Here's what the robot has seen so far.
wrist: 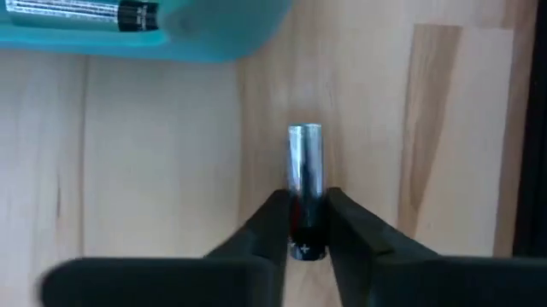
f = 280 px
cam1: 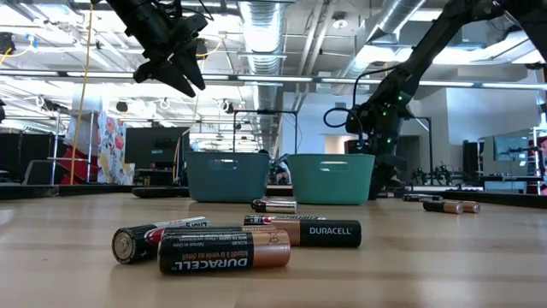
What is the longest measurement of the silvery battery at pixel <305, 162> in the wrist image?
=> close to 4.3 cm
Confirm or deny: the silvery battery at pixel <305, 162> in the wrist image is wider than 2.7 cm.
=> no
